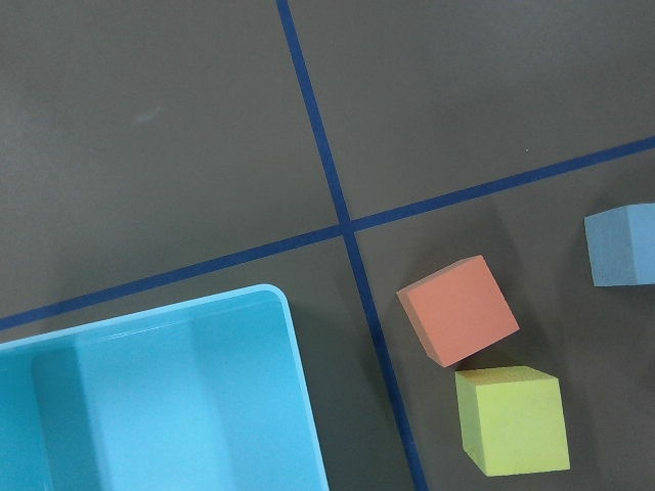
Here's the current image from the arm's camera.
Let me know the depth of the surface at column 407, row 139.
41.3 centimeters

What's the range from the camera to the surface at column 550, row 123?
41.3 centimeters

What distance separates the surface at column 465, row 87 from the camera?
41.6 centimeters

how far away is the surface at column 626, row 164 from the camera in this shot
41.0 centimeters

